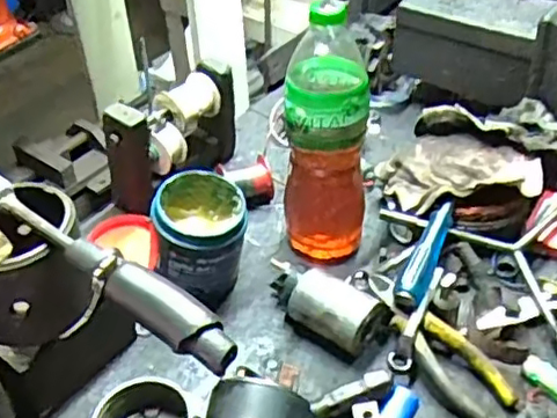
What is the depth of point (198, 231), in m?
0.67
